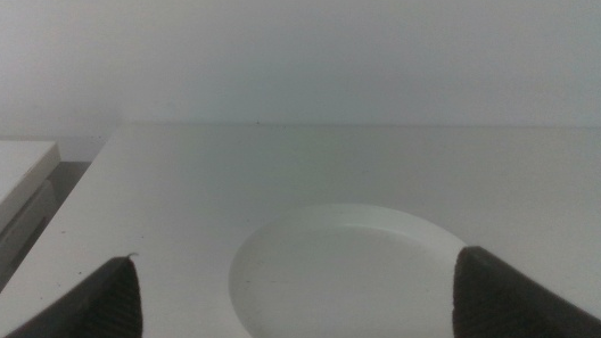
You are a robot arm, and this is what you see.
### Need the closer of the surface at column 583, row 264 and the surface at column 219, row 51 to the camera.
The surface at column 583, row 264.

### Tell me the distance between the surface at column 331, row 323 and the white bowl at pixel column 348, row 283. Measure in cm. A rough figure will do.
Around 4 cm.

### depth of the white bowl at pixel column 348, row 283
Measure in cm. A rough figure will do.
Around 38 cm.

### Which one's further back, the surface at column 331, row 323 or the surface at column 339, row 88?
The surface at column 339, row 88.

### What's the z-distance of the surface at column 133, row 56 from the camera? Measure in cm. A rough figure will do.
Around 60 cm.

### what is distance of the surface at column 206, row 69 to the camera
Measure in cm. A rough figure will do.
Around 61 cm.

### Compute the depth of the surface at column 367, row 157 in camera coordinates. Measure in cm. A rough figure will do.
Around 57 cm.

